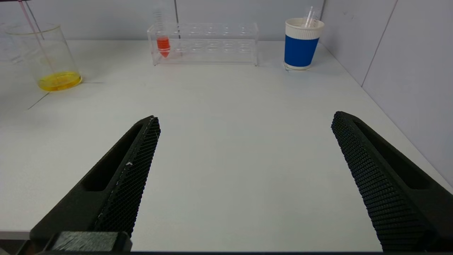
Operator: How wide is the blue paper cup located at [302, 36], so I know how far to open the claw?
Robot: 6.3 cm
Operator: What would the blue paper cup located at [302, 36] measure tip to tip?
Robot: 11.0 cm
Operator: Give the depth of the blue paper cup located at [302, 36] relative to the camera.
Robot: 45.1 cm
